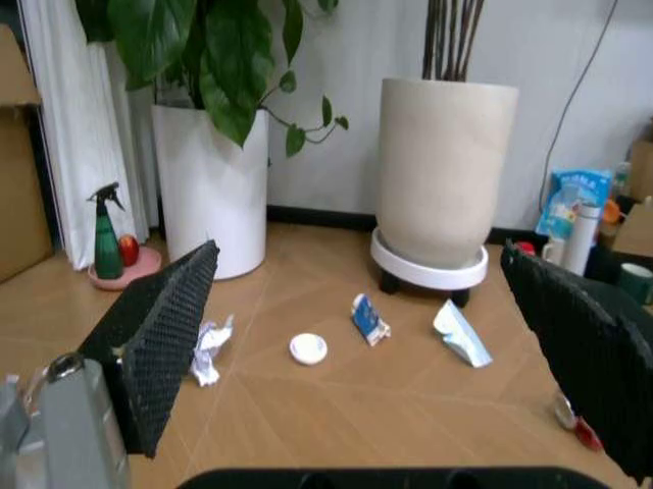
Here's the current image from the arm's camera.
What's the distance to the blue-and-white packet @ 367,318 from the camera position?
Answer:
Approx. 92.9 cm
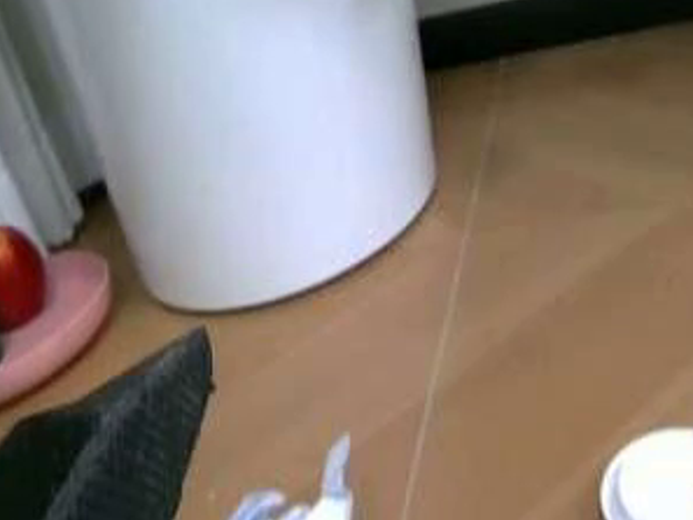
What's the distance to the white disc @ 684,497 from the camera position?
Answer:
Approx. 43.4 cm
